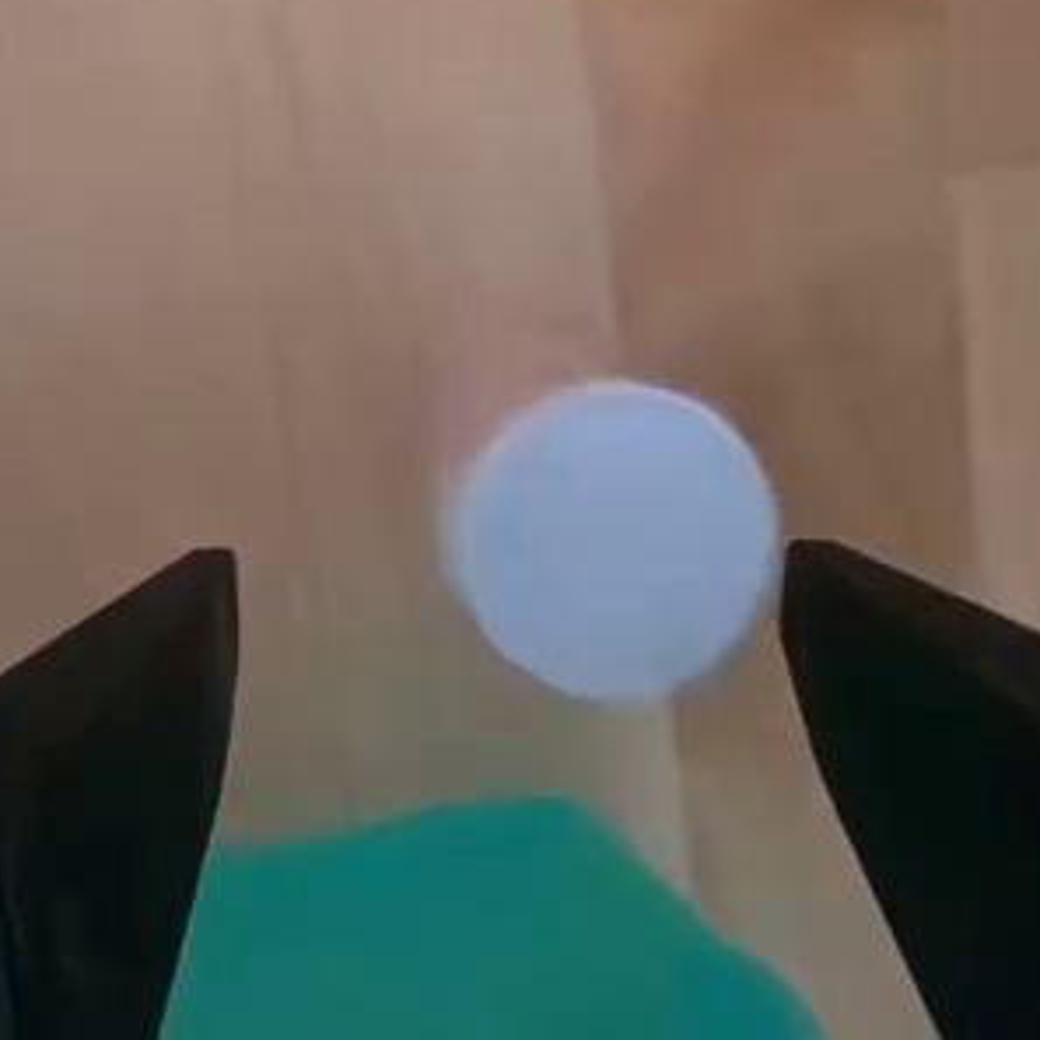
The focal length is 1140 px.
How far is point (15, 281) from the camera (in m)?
0.145
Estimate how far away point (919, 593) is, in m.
0.092
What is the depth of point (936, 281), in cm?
15.9
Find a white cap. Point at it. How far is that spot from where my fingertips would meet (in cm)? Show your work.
Where the fingertips would meet: pixel (527, 602), depth ≈ 10.9 cm
White cap: pixel (611, 516), depth ≈ 9.3 cm
Ahead = object depth − fingertip depth = 9.3 − 10.9 = -1.6 cm
Right of the fingertips ≈ 0.5 cm
Down from the fingertips ≈ -1.0 cm
Total distance = √(ahead² + right² + down²) = √((-1.6)² + 0.5² + (-1.0)²) = 2.0 cm
